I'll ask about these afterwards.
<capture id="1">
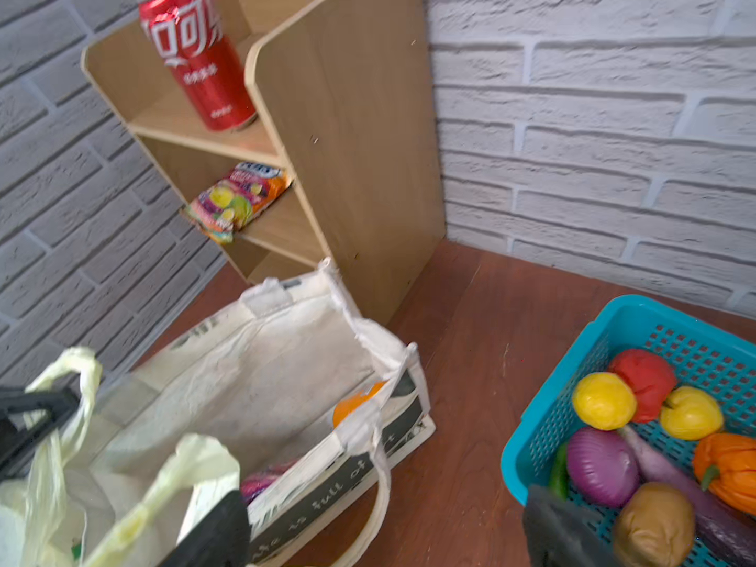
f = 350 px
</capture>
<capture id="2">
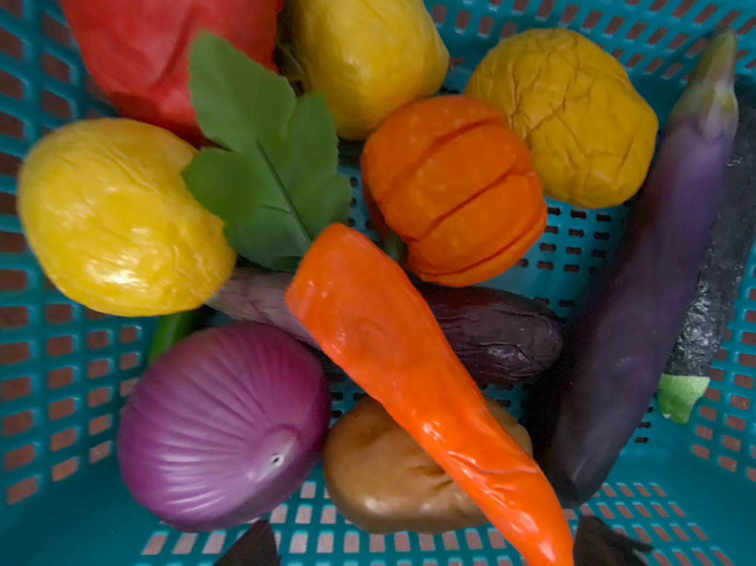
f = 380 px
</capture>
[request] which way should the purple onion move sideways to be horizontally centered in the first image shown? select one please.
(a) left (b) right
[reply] (a) left
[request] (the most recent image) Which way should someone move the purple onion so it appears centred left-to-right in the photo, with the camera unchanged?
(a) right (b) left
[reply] (a) right
